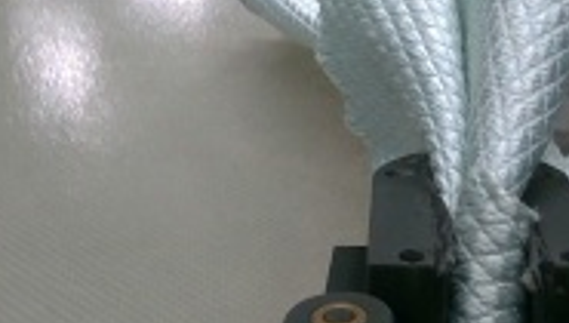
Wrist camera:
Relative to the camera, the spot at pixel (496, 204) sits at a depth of 84 mm.
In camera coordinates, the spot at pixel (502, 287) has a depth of 81 mm.
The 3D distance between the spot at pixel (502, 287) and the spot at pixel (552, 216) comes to 11 mm.
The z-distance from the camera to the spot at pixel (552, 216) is 81 mm.
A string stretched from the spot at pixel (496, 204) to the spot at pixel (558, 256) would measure 14 mm.
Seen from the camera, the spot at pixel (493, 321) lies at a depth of 80 mm.
